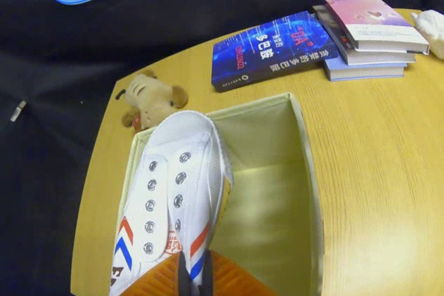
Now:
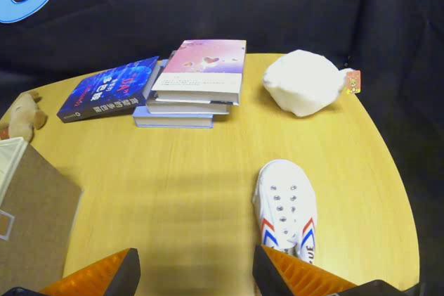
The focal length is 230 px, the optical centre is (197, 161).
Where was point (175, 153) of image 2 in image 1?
[392, 104]
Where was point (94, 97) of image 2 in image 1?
[264, 55]
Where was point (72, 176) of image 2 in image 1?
hidden
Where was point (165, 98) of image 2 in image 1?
[363, 48]
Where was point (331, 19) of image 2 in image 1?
out of view
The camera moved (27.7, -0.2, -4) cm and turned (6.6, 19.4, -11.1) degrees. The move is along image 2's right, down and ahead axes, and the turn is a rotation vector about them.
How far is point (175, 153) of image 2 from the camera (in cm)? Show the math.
Same point in image 1: (392, 104)
Lens distortion: too large to triangulate
Estimated depth ≈ 42.9 cm
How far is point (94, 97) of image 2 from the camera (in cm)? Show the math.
Same point in image 1: (264, 55)
Lens distortion: too large to triangulate
Estimated depth ≈ 49.3 cm
